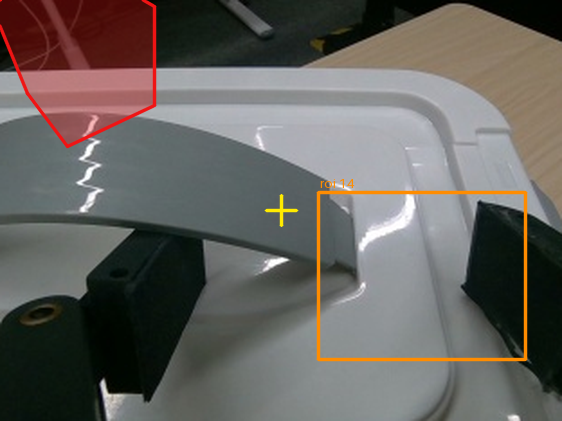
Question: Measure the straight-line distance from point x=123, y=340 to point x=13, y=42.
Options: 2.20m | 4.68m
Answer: 2.20m

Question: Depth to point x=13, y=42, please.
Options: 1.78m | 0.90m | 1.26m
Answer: 1.78m

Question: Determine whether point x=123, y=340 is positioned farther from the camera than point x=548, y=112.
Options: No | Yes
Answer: No

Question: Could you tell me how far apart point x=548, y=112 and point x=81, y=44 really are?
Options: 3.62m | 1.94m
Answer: 1.94m

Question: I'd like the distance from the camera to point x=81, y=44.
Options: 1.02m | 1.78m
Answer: 1.78m

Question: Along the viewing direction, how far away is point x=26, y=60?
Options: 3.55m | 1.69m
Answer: 1.69m

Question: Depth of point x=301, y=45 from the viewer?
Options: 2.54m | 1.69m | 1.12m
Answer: 1.69m

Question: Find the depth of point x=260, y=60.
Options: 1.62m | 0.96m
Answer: 1.62m

